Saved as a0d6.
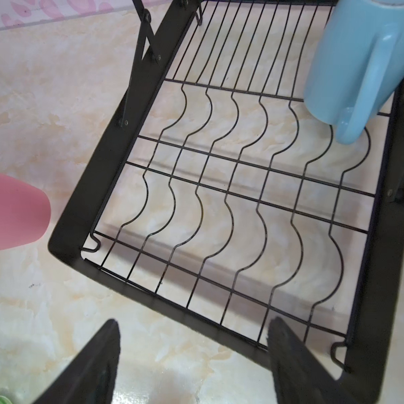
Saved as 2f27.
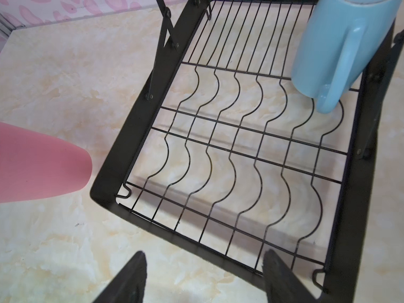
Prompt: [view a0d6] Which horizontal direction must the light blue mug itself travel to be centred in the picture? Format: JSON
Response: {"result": "left"}

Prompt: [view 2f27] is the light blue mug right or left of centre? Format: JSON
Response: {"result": "right"}

